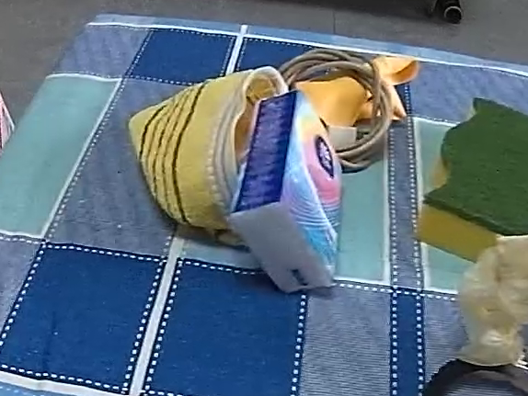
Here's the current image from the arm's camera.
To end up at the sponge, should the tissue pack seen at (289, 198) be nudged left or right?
right
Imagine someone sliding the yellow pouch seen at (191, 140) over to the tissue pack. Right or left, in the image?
right
